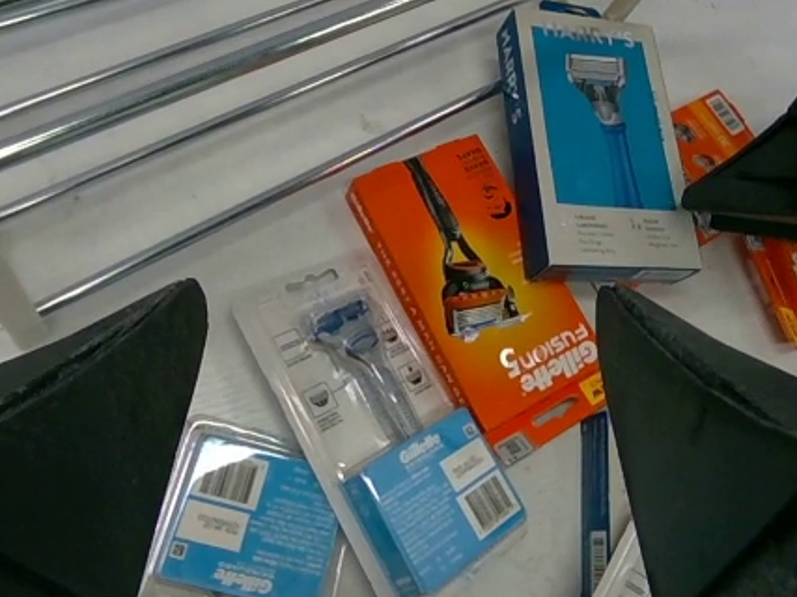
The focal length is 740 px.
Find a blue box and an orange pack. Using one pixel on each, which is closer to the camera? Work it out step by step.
Blue box: at (437, 502), depth ≈ 38.6 cm
Orange pack: at (512, 344), depth ≈ 44.9 cm
Comparison: 38.6 < 44.9
Closer to the camera: blue box
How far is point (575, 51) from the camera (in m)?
0.510
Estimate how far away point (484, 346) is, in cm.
44.3
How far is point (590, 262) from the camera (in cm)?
44.8
